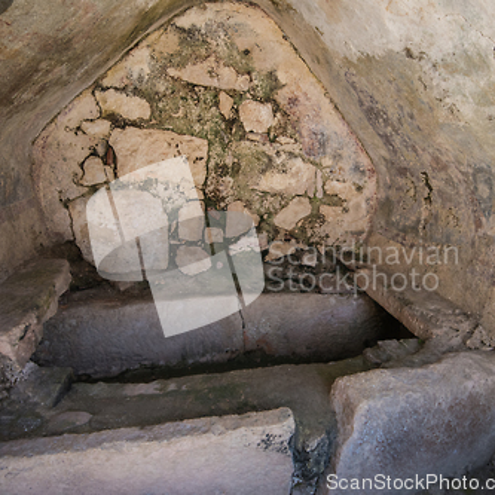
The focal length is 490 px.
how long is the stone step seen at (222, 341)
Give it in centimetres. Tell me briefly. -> around 162 centimetres
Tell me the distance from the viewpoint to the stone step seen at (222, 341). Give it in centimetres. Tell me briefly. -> Approximately 223 centimetres.
